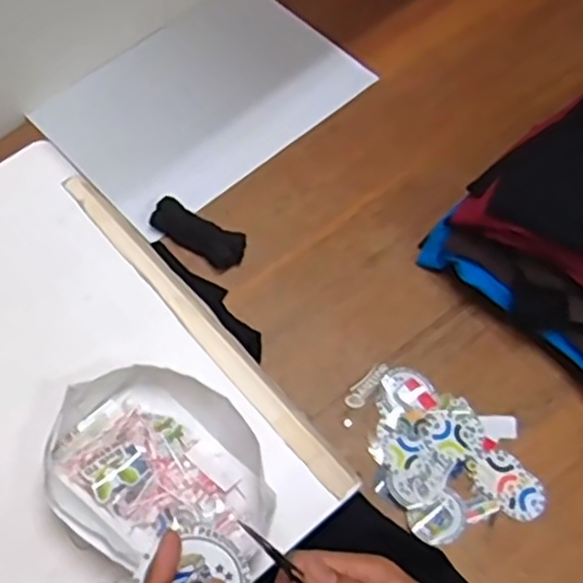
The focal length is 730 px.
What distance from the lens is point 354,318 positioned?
906 mm

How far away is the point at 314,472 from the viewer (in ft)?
2.099

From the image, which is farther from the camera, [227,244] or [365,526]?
[227,244]

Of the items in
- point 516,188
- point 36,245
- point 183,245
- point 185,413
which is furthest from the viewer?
point 183,245

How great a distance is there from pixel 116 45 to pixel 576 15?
68.2 centimetres

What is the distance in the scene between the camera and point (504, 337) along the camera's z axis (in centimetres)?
90.4

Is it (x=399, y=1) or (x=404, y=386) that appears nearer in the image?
(x=404, y=386)

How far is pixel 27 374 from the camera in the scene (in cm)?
65.8

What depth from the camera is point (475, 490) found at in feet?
2.639

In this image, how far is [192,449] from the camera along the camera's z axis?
629 millimetres

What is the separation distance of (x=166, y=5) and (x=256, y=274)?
0.506 m

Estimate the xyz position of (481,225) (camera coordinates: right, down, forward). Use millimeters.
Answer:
(206, -72, 840)

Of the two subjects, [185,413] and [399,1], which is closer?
[185,413]

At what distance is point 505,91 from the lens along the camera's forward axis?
1078 mm

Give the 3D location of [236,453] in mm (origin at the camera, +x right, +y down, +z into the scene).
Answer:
(-49, 143, 632)

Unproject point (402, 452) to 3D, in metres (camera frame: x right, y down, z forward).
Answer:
(0.121, 0.179, 0.817)

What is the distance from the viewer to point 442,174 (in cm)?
101.2

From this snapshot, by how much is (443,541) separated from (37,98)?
82.1 cm

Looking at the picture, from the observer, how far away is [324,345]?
34.69 inches

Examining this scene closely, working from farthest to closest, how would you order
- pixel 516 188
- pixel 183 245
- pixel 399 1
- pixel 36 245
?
pixel 399 1 > pixel 183 245 > pixel 516 188 > pixel 36 245

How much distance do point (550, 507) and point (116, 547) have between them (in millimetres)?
488

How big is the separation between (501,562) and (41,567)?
1.547 feet

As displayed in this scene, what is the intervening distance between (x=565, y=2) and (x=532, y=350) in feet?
1.848
